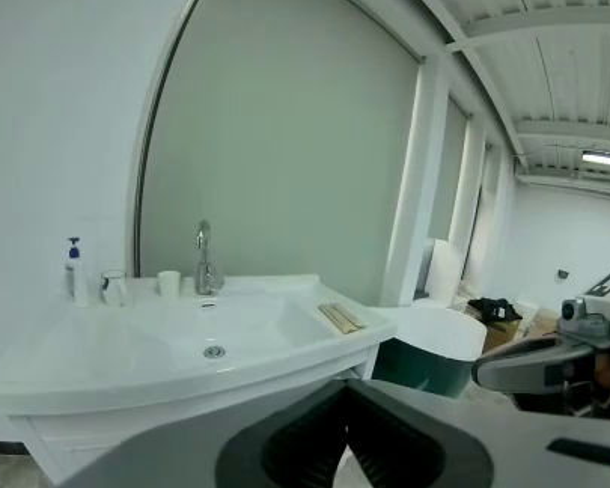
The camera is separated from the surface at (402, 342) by 85.3 cm.
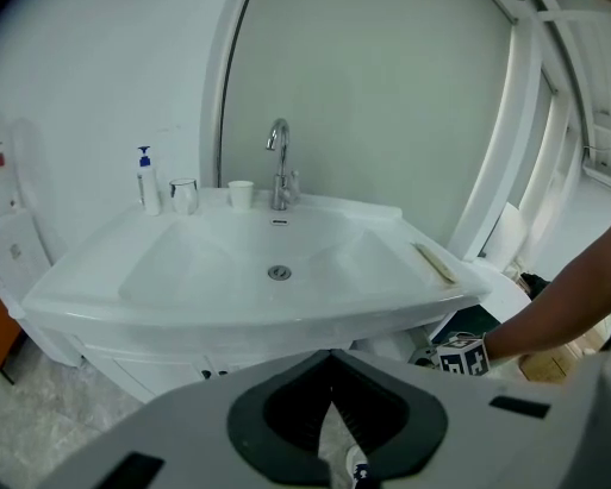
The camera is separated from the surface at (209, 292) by 42.0 cm.
